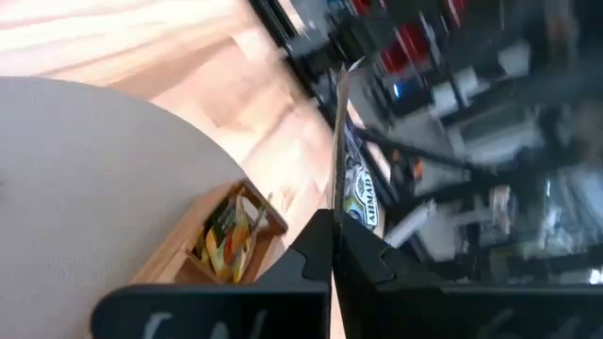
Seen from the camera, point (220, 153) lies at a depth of 0.351 meters.
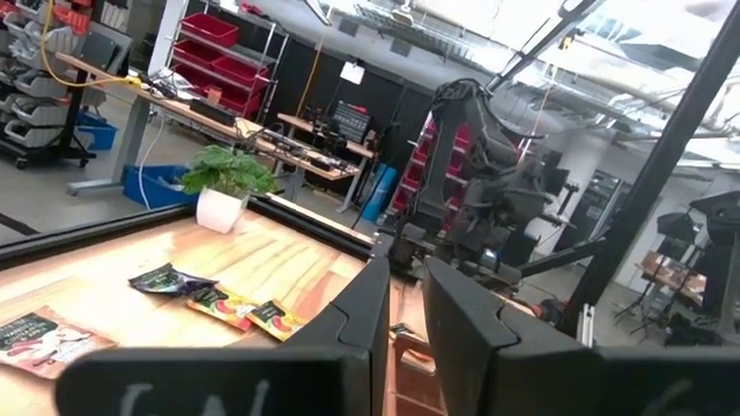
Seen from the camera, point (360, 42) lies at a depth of 4.652 meters.
